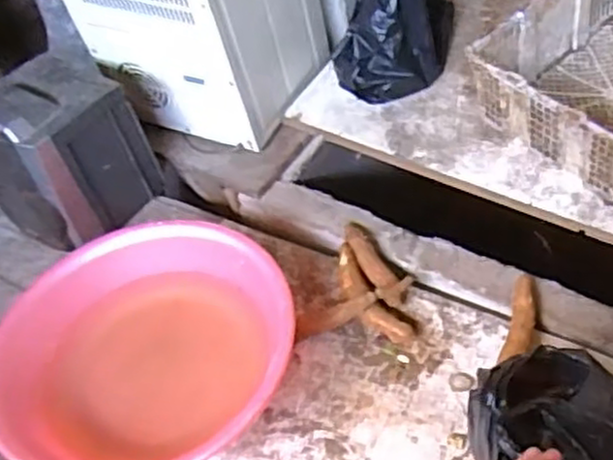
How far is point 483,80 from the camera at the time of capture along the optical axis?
1.236 metres

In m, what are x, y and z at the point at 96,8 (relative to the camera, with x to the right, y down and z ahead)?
(-0.345, -0.376, 1.323)

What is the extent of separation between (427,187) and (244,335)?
467mm

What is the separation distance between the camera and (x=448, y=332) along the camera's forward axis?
3.626 ft

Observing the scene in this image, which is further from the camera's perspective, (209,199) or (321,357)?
(209,199)

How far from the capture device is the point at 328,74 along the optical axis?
4.802 feet

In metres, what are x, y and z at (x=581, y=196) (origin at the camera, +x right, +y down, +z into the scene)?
(0.460, -0.057, 1.172)

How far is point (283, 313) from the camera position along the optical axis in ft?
3.499

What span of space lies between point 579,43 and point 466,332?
26.65 inches

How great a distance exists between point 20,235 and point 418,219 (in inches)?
28.51

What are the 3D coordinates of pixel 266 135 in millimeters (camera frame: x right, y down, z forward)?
(-65, -176, 1393)

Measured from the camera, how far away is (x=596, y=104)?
1.281 metres

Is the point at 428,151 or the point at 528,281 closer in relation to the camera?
the point at 528,281

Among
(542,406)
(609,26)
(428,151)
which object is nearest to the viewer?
(542,406)

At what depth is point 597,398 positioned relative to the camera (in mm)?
883

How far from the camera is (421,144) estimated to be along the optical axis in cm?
131.3

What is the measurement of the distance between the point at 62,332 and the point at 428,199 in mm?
674

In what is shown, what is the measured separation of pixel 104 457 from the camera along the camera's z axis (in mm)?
1100

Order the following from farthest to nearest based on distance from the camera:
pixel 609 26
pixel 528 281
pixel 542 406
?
pixel 609 26 → pixel 528 281 → pixel 542 406

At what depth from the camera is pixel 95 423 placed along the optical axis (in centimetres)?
111.9

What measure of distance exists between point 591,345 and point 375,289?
1.111ft

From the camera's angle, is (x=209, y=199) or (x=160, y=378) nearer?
(x=160, y=378)

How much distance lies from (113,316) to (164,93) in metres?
0.444
